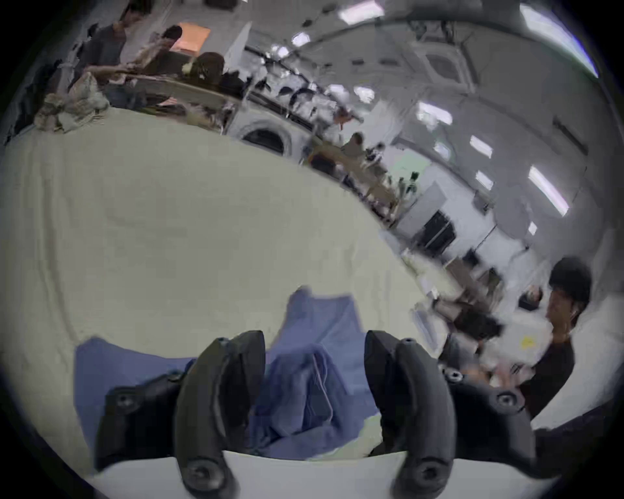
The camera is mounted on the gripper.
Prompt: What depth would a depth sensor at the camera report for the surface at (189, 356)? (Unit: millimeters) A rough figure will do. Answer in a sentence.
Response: The distance from the camera to the surface at (189, 356) is 138 mm.

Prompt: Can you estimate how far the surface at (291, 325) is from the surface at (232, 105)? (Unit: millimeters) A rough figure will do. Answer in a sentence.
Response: The 3D distance between the surface at (232, 105) and the surface at (291, 325) comes to 1361 mm.

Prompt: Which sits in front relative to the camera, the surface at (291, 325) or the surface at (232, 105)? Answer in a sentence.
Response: Measured from the camera, the closer of the surface at (291, 325) and the surface at (232, 105) is the surface at (291, 325).

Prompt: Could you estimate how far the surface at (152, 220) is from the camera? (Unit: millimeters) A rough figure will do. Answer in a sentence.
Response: The camera's distance to the surface at (152, 220) comes out to 194 mm.

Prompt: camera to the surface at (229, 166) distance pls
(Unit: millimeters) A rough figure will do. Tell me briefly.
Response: The depth at the surface at (229, 166) is 505 mm.

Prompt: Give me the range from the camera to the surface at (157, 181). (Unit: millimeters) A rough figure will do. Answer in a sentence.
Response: The camera sees the surface at (157, 181) at a depth of 239 mm.

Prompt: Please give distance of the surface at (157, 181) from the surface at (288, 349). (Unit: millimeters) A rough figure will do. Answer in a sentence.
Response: A string stretched from the surface at (157, 181) to the surface at (288, 349) would measure 355 mm.

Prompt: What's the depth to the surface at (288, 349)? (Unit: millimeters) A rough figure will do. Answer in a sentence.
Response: Relative to the camera, the surface at (288, 349) sits at a depth of 230 mm.

